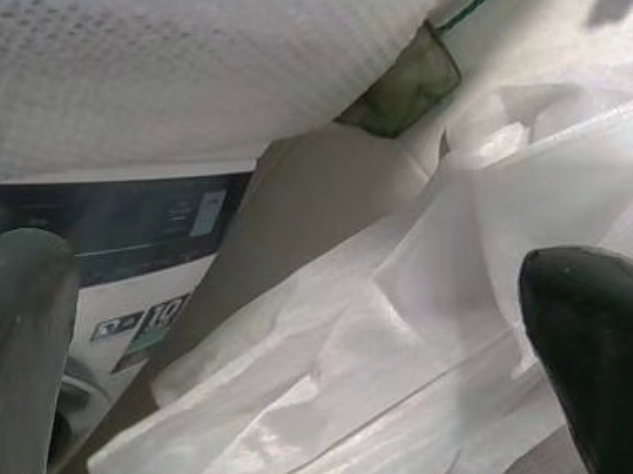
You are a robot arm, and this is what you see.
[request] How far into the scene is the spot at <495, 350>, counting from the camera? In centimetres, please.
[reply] 42.9cm.
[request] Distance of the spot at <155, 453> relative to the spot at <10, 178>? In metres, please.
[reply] 0.319m.
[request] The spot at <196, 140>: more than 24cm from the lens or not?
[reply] Yes.
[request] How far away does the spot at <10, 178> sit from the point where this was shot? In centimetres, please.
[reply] 34.1cm.
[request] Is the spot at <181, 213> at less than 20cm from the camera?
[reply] No.
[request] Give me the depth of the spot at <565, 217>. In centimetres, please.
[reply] 40.0cm.
